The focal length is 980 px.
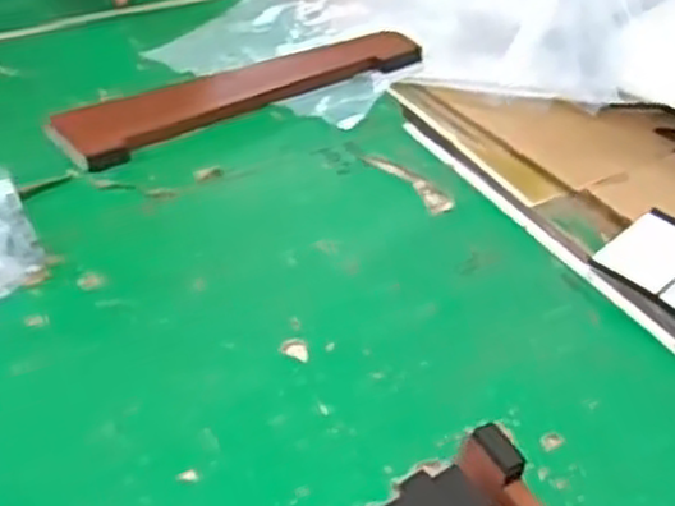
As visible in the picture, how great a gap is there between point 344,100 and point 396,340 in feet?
1.10

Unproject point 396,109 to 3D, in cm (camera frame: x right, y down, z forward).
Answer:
(6.1, -14.0, 96.7)

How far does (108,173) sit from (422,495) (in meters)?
0.47

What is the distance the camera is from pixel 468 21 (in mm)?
1058

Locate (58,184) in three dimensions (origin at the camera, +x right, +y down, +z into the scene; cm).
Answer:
(-21.4, -5.6, 86.9)

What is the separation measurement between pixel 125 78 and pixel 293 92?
6.28 inches

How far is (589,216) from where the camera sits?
0.81 metres

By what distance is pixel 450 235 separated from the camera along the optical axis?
32.00 inches

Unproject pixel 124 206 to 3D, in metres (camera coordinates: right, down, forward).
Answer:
(-0.160, -0.038, 0.845)

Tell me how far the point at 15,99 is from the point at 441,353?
0.50 meters

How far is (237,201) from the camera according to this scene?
84.9cm

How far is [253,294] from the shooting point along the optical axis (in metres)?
0.77

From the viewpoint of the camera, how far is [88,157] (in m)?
0.90

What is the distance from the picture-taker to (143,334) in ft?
2.42

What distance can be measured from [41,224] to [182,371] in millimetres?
192

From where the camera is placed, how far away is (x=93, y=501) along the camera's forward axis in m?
0.64

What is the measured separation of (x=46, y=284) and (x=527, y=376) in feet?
1.15

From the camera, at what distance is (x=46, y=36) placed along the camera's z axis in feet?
3.52
